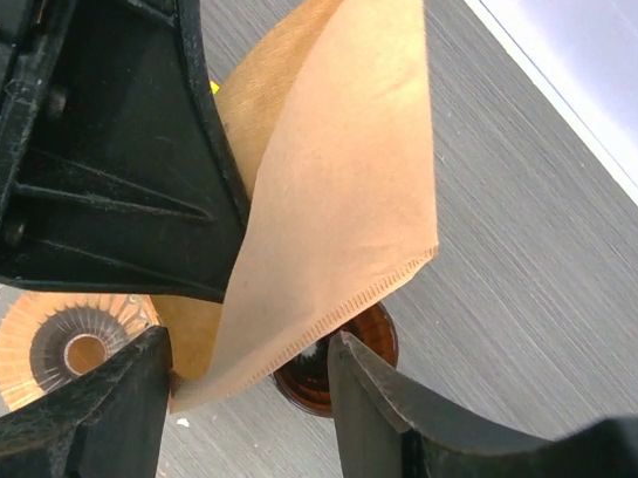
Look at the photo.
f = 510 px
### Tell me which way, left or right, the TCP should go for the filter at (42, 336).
left

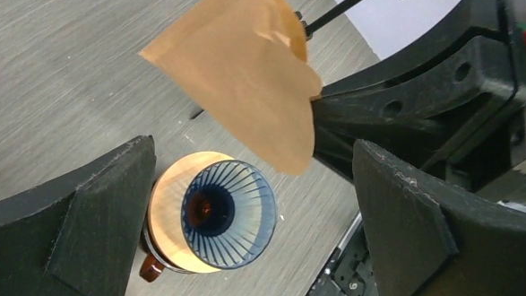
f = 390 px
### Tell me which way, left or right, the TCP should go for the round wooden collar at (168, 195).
left

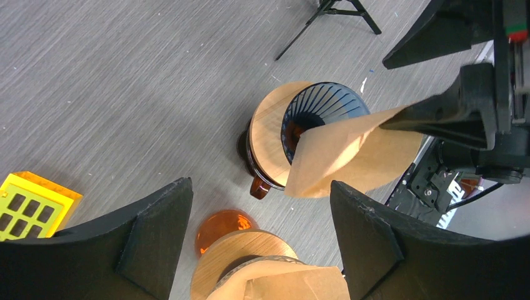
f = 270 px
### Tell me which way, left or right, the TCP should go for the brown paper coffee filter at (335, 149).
right

